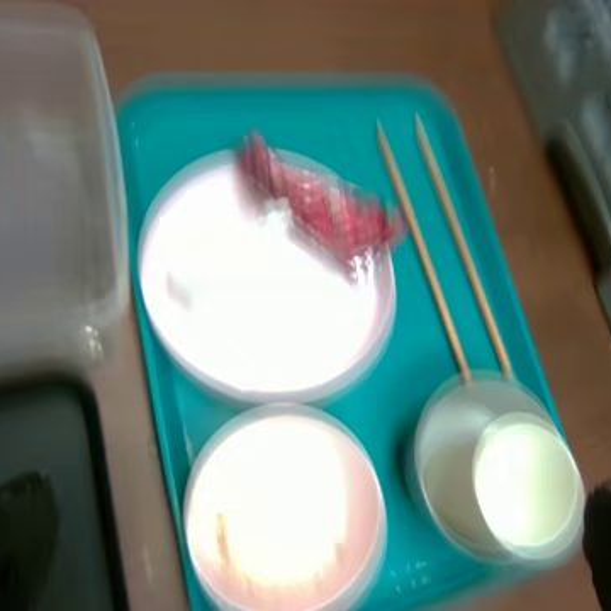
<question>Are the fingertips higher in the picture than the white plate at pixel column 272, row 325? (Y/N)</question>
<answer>N</answer>
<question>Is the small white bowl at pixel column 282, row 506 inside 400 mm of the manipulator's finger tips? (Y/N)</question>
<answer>Y</answer>
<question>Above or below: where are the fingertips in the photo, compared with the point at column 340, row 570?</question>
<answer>above</answer>
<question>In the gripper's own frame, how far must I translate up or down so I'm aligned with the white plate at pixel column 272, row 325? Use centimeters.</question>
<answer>11.5 down</answer>
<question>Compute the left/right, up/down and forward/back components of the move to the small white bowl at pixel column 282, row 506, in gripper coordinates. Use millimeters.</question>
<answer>26 to the left, then 198 down, then 190 forward</answer>
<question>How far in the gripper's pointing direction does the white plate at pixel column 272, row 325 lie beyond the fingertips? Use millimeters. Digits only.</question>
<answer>283</answer>
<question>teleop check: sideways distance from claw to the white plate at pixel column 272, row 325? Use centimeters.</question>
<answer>3.7 to the left</answer>
